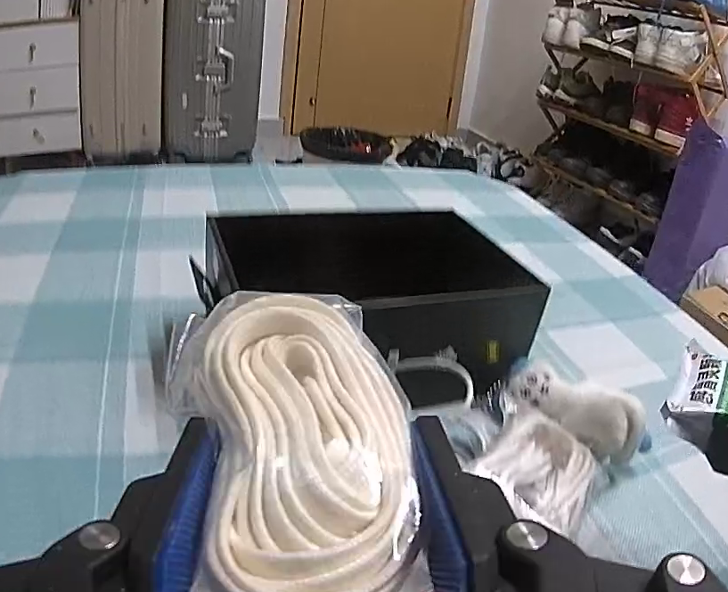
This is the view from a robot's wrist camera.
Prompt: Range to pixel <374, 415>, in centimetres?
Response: Pixel <374, 415> sits about 12 centimeters away.

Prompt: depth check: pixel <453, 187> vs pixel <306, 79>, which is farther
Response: Pixel <306, 79>, by depth.

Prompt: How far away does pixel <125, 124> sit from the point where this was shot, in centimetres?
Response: The depth is 175 centimeters.

